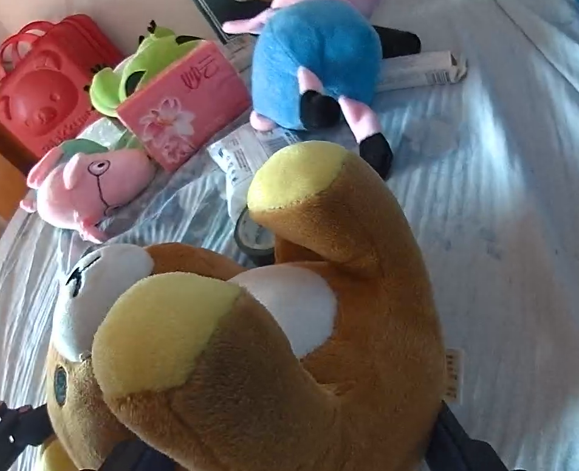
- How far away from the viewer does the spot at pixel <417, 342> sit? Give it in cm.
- I'd estimate 9.2 cm.
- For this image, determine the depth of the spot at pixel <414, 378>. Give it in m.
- I'd say 0.088 m.
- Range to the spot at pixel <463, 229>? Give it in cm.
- Depth: 18.0 cm.
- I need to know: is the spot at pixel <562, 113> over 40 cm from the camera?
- No.
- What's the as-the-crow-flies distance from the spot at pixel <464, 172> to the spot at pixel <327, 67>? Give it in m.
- They're about 0.109 m apart.
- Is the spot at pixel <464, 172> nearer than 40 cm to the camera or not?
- Yes.
